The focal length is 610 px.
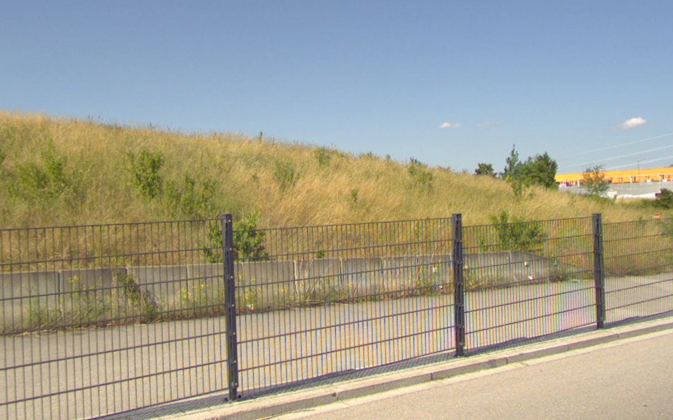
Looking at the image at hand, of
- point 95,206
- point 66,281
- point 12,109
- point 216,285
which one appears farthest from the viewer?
point 12,109

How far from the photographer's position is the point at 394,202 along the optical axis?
21119 mm

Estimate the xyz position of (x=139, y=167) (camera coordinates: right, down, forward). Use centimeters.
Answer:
(-535, -112, 1598)

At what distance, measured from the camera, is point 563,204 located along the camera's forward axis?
87.8 ft

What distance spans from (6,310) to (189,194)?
7870 mm

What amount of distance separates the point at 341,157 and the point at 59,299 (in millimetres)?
19813

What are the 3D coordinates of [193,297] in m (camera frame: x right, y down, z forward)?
(-2.23, 1.31, 9.28)

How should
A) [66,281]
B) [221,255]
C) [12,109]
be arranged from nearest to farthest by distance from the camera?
[66,281]
[221,255]
[12,109]

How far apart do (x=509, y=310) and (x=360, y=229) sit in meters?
8.29

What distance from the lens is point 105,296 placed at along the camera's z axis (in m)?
8.58

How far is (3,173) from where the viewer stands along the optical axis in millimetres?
14660

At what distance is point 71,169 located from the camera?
15.6 metres

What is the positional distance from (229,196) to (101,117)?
328 inches

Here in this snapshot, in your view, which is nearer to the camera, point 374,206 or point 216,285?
point 216,285

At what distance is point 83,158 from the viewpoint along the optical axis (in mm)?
17742

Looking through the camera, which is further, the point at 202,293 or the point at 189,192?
the point at 189,192

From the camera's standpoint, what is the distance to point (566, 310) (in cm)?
953

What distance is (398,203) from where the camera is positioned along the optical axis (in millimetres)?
20369

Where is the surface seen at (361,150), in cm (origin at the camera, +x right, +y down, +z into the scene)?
(124, -303, 3251)

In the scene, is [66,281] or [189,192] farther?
[189,192]

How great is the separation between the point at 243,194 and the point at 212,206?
1.63 m

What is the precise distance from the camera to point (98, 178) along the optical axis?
16185mm

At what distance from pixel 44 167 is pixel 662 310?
13221 millimetres
